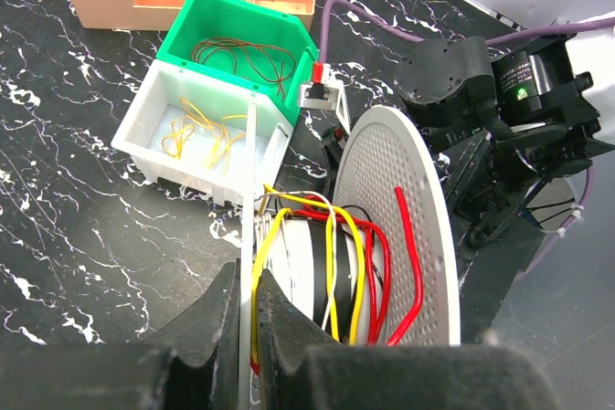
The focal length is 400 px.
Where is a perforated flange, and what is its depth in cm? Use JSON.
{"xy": [386, 158], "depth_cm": 17.0}
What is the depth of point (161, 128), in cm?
51.7
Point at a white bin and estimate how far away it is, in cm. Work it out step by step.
Location: (174, 82)
Opposite edges: (128, 111), (280, 163)
Size in the image = √((280 − 128)² + (163 − 111)²) = 161 px
True size ≈ 18.5 cm
Depth = focal length × true size / size in the image = 400 × 18.5 / 161 = 46.0 cm
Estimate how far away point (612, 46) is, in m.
0.29
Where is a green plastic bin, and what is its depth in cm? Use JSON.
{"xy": [211, 16], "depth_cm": 52.1}
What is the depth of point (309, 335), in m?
0.08
